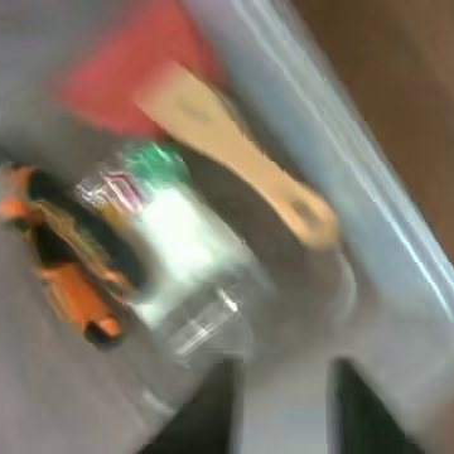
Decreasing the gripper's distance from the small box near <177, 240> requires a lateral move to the left.
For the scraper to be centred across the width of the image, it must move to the right.
